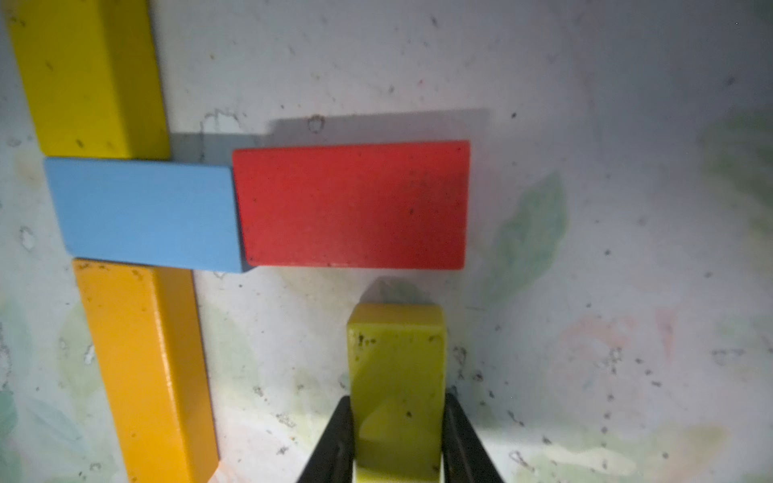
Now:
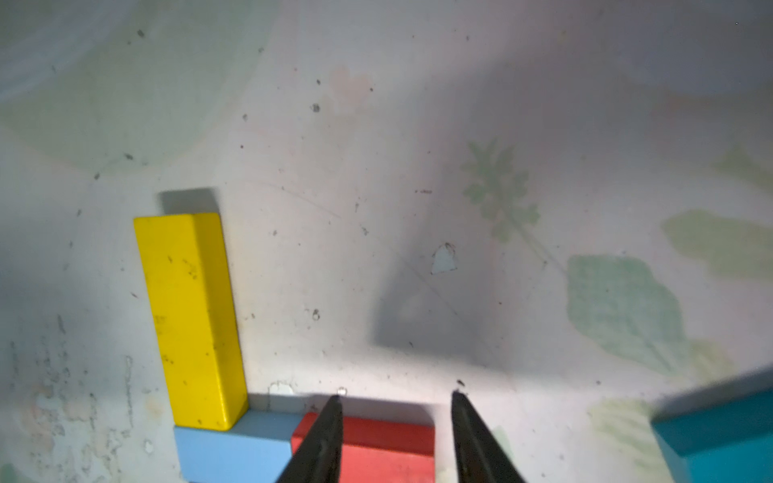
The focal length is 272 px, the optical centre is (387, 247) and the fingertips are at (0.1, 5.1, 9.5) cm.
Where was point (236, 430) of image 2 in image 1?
[144, 164]
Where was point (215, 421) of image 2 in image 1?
[105, 142]
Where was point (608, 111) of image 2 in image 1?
out of view
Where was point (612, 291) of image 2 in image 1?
out of view
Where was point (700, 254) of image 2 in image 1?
out of view
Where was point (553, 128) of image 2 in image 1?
out of view
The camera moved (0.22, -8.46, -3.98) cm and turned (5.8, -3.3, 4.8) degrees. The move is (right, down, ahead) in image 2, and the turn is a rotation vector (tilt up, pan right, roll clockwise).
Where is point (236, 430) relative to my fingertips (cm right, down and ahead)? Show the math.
In image 1: (144, 164)
Lens distortion: small
With the camera's turn undone = (144, 164) rotated by (-5.8, 3.3, -4.8) degrees = (171, 215)
Shift in y = 215 - 430 = -215 px
Pixels from centre = 215 - 247 = -32 px
Depth = (focal length * move down - pixels from centre * move ahead) / shift = (272 * (-8.46) - (-32) * (-3.98)) / (-215) = (-2301.12 - 127.36) / (-215) = -2428.48 / (-215) = 11.3 cm
Right of the camera: about -6.3 cm
Down from the camera: about 7.1 cm
Offset = (right, down, depth) - fingertips = (-6.3, 7.1, 11.3) - (0.1, 5.1, 9.5) = (-6.4, 2.0, 1.8) cm
Would closing now pinch that exact spot? no
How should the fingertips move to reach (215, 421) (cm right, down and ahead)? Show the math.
In image 1: (105, 142)
Lens distortion: small
With the camera's turn undone = (105, 142) rotated by (-5.8, 3.3, -4.8) degrees = (137, 198)
Shift in y = 198 - 421 = -223 px
Pixels from centre = 198 - 247 = -49 px
Depth = (focal length * move down - pixels from centre * move ahead) / shift = (272 * (-8.46) - (-49) * (-3.98)) / (-223) = (-2301.12 - 195.02) / (-223) = -2496.14 / (-223) = 11.2 cm
Right of the camera: about -7.2 cm
Down from the camera: about 6.7 cm
Offset = (right, down, depth) - fingertips = (-7.2, 6.7, 11.2) - (0.1, 5.1, 9.5) = (-7.3, 1.6, 1.7) cm
Would closing now pinch that exact spot? no
